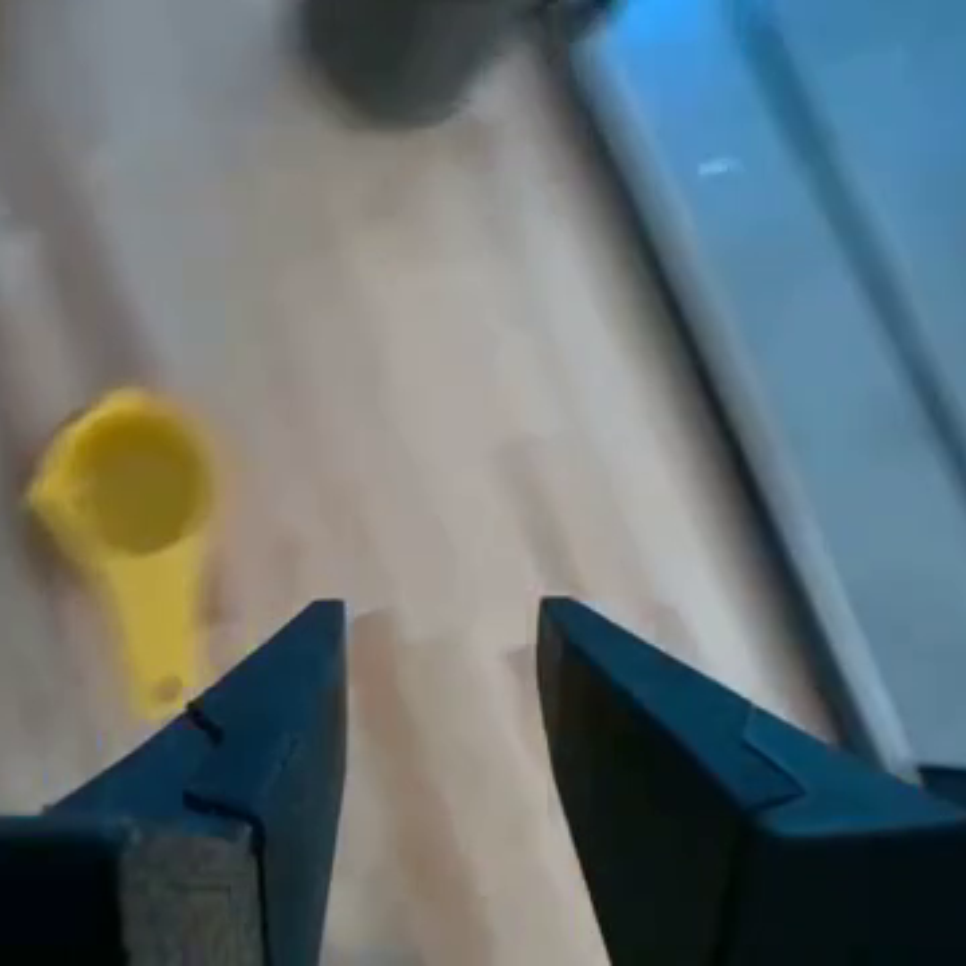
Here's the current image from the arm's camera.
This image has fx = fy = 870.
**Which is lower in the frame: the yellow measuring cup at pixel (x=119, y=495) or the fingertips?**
The fingertips.

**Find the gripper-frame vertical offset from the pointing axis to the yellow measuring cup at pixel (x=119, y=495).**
9.3 cm down.

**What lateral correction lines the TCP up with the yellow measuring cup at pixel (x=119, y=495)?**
13.0 cm to the left.

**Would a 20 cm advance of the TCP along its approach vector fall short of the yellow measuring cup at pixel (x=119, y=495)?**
Yep.

